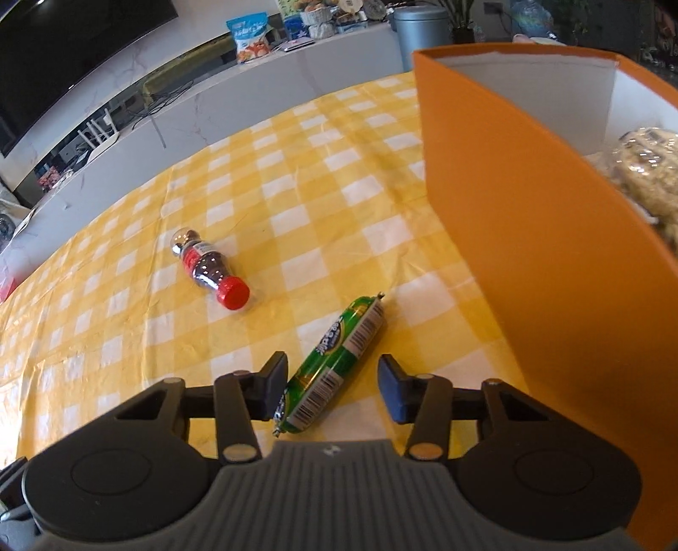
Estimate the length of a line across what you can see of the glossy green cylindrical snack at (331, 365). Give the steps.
Actual size ~ 2.2 cm
Edges: (312, 351), (346, 377)
Size in pixels = sqrt((346 - 312)**2 + (377 - 351)**2) = 43 px
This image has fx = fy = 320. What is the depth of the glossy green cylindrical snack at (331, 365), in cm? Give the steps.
Depth = focal length * actual size / size in pixels = 320 * 2.2 / 43 = 16.4 cm
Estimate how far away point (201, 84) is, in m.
1.17
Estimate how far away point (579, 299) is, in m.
0.09
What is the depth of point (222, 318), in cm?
21.5
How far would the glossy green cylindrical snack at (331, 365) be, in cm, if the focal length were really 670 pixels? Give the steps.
Depth = focal length * actual size / size in pixels = 670 * 2.2 / 43 = 34.3 cm
